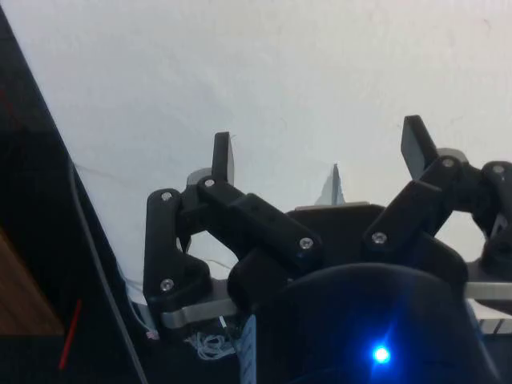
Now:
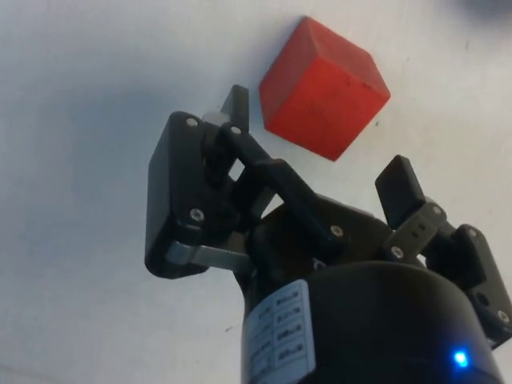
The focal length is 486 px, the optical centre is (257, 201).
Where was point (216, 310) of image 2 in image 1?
[216, 123]
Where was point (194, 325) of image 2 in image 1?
[205, 137]
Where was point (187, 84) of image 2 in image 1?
out of view
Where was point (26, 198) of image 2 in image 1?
[76, 47]
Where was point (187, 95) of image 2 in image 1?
out of view
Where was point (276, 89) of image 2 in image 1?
out of view
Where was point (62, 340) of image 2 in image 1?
[126, 160]
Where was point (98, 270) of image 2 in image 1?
[131, 98]
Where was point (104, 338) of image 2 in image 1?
[151, 156]
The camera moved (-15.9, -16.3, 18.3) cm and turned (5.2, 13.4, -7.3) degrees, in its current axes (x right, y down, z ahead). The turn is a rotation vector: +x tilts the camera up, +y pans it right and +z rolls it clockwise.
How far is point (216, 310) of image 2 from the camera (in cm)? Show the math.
Match in image 1: (216, 123)
Lens distortion: small
Without the rotation = (216, 123) rotated by (-5.2, -13.4, 7.3) degrees = (106, 153)
Disparity in y = 153 - 310 = -157 px
Pixels from centre = 153 - 201 = -48 px
Depth = (focal length * move down - pixels from centre * move ahead) / disparity = (486 * (-16.3) - (-48) * 18.3) / (-157) = (-7921.8 - (-878.4)) / (-157) = -7043.4 / (-157) = 44.9 cm
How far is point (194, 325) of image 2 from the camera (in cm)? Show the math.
Match in image 1: (205, 137)
Lens distortion: small
Without the rotation = (205, 137) rotated by (-5.2, -13.4, 7.3) degrees = (92, 166)
Disparity in y = 166 - 325 = -159 px
Pixels from centre = 166 - 201 = -35 px
Depth = (focal length * move down - pixels from centre * move ahead) / disparity = (486 * (-16.3) - (-35) * 18.3) / (-159) = (-7921.8 - (-640.5)) / (-159) = -7281.3 / (-159) = 45.8 cm
